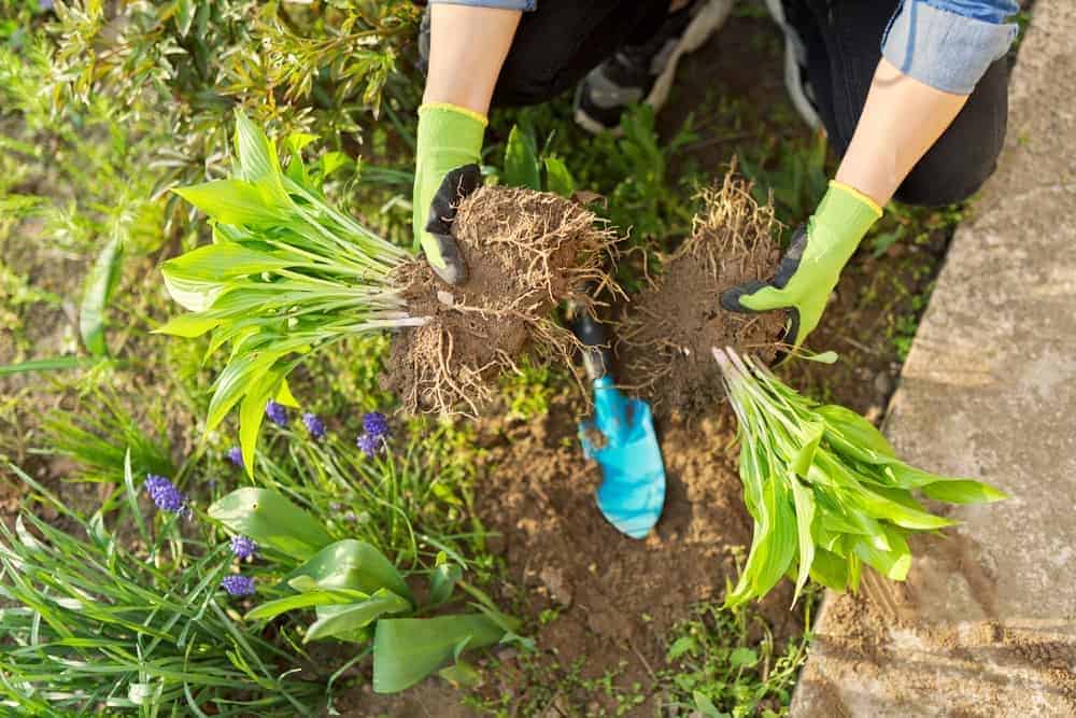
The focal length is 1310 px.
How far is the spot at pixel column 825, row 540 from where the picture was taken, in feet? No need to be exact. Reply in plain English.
Maybe 4 feet.
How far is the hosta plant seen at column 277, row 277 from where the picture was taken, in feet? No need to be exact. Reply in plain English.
5 feet.
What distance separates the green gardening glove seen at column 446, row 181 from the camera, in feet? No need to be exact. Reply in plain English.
Approximately 4 feet.
